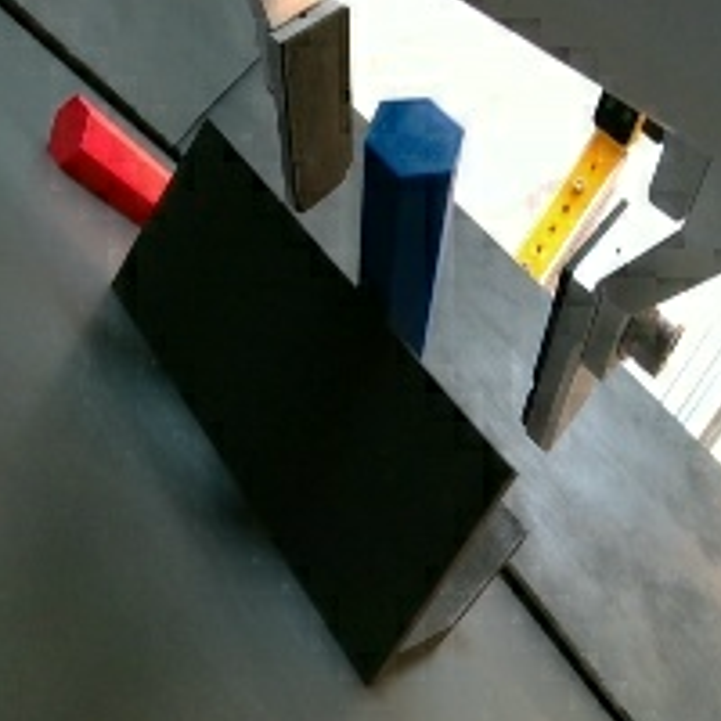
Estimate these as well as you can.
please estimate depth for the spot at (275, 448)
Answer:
Approx. 0.144 m.
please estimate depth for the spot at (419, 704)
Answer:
Approx. 0.136 m.
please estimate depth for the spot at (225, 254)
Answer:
Approx. 0.160 m.
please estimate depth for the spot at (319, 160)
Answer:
Approx. 0.154 m.
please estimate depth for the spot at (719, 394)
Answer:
Approx. 0.470 m.
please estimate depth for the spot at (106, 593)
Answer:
Approx. 0.085 m.
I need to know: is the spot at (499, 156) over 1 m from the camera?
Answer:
Nope.
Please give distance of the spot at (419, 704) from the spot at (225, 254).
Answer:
Approx. 0.104 m.
